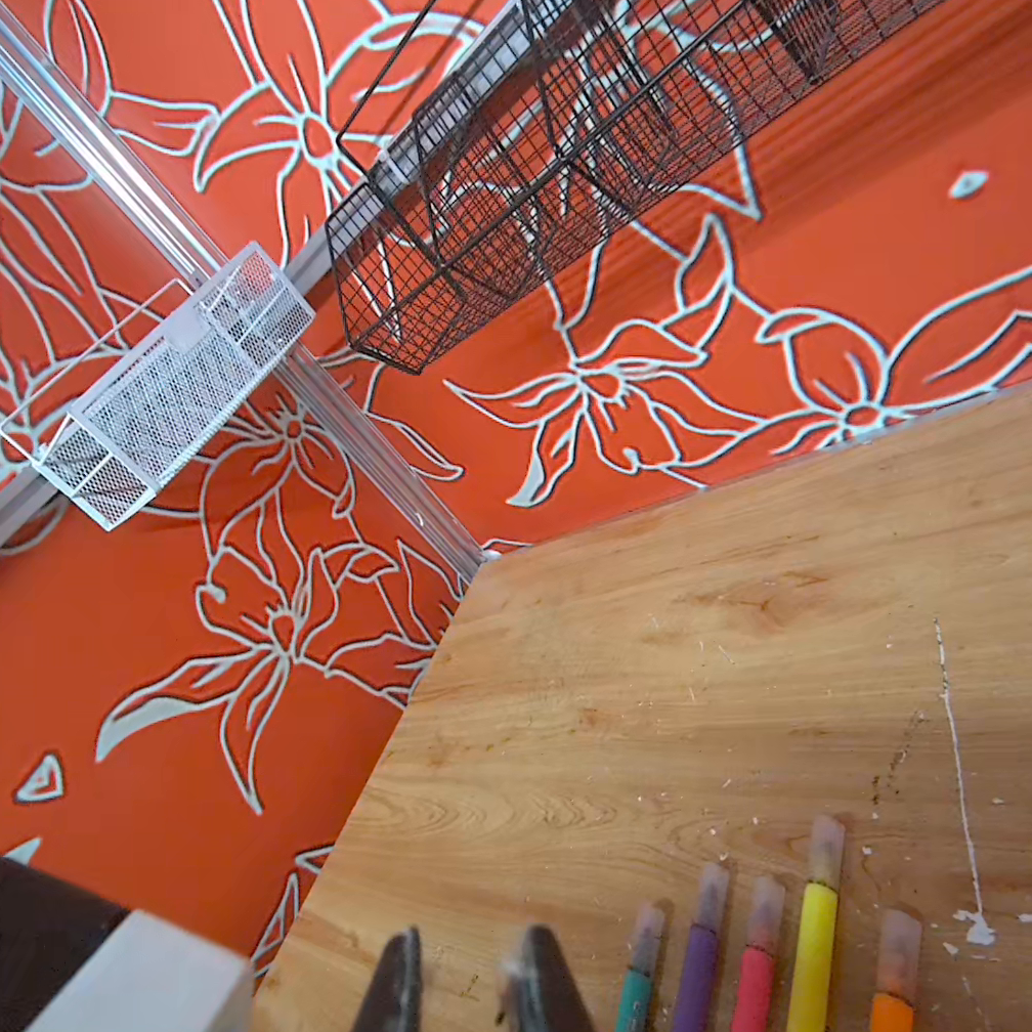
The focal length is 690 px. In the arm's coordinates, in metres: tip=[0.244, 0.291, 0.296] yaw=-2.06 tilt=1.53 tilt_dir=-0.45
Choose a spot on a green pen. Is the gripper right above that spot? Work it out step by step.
Green pen: at (633, 1011)
Going straight down, the gripper lands at: (463, 968)
Error right in the image ≈ -0.124 m, after correcting for the viewing angle (in raw pixels, the point is right of the landing spot)
Error up in the image ≈ 0.156 m, after correcting for the viewing angle (in raw pixels, the point is below the landing spot)
Image right, in the arm's axes = (cos(yaw), sin(yaw)) = (cos(-2.06), sin(-2.06)) = (-0.470, -0.883)
Image up, in the arm's axes = (-sin(yaw), cos(yaw)) = (0.883, -0.470)
Move = error right × image right + error up × image up = -0.124 × (-0.470, -0.883) + 0.156 × (0.883, -0.470) = (0.196, 0.036) m
Goal = tip + move = (0.244, 0.291) + (0.196, 0.036) = (0.440, 0.327) m
Length of the move = √(0.196² + 0.036²) = 0.199 m
Lined up (within 0.02 m)? 0.199 ≥ 0.02, so no
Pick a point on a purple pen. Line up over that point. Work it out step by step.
Purple pen: at (701, 950)
Going straight down, the gripper lands at: (463, 968)
Error right in the image ≈ -0.076 m, after correcting for the viewing angle (in raw pixels, the point is right of the landing spot)
Error up in the image ≈ 0.168 m
Image right, in the arm's axes = (cos(yaw), sin(yaw)) = (cos(-2.06), sin(-2.06)) = (-0.470, -0.883)
Image up, in the arm's axes = (-sin(yaw), cos(yaw)) = (0.883, -0.470)
Move = error right × image right + error up × image up = -0.076 × (-0.470, -0.883) + 0.168 × (0.883, -0.470) = (0.184, -0.012) m
Goal = tip + move = (0.244, 0.291) + (0.184, -0.012) = (0.428, 0.279) m
Length of the move = √(0.184² + (-0.012)²) = 0.184 m
Lined up already (within 0.02 m)? 0.184 ≥ 0.02, so no
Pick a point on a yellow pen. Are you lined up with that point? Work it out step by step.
Yellow pen: at (824, 848)
Going straight down, the gripper lands at: (463, 968)
Error right in the image ≈ 0.003 m
Error up in the image ≈ 0.188 m
Image right, in the arm's axes = (cos(yaw), sin(yaw)) = (cos(-2.06), sin(-2.06)) = (-0.470, -0.883)
Image up, in the arm's axes = (-sin(yaw), cos(yaw)) = (0.883, -0.470)
Move = error right × image right + error up × image up = 0.003 × (-0.470, -0.883) + 0.188 × (0.883, -0.470) = (0.165, -0.091) m
Goal = tip + move = (0.244, 0.291) + (0.165, -0.091) = (0.409, 0.200) m
Length of the move = √(0.165² + (-0.091)²) = 0.188 m
Lined up (within 0.02 m)? 0.188 ≥ 0.02, so no
